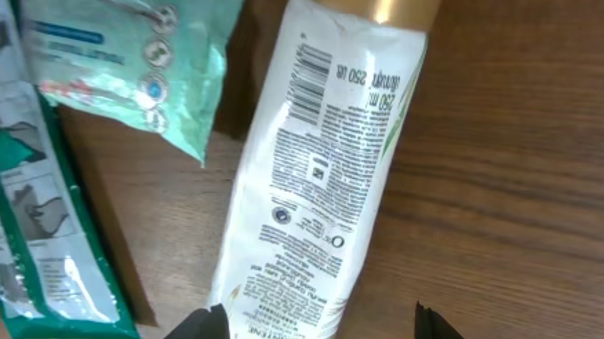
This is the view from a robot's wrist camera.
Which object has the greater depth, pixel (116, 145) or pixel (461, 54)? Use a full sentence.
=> Comparing pixel (116, 145) with pixel (461, 54), the object at greater depth is pixel (116, 145).
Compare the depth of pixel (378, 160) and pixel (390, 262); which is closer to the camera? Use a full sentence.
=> Of pixel (378, 160) and pixel (390, 262), nearest the camera position is pixel (378, 160).
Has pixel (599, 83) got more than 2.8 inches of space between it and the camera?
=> Yes.
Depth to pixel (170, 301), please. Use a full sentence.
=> Pixel (170, 301) sits 10.9 inches from the camera.
